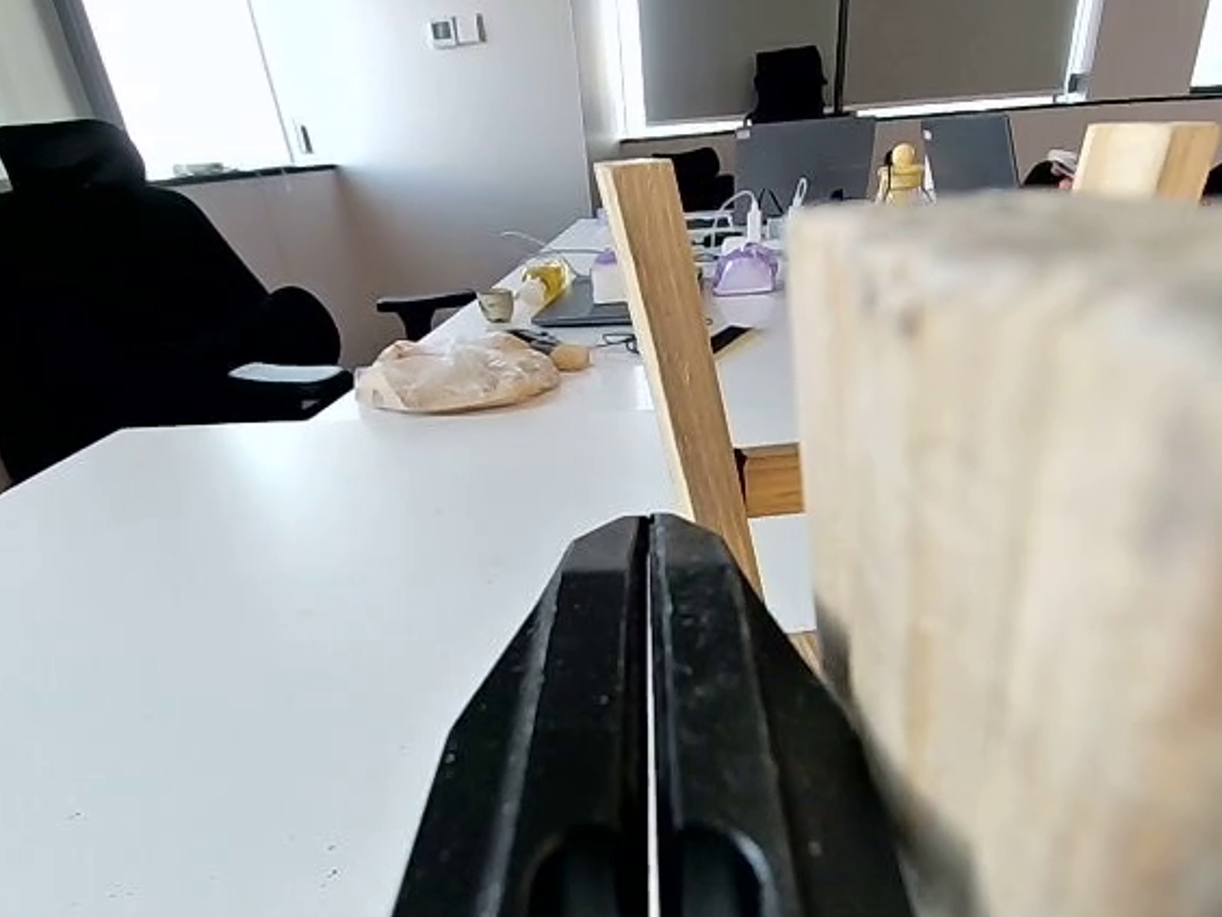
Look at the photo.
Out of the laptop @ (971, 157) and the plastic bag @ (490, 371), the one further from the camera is the laptop.
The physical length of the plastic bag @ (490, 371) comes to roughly 20.5 cm.
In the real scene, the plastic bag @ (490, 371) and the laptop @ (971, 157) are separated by 68.7 cm, point to point.
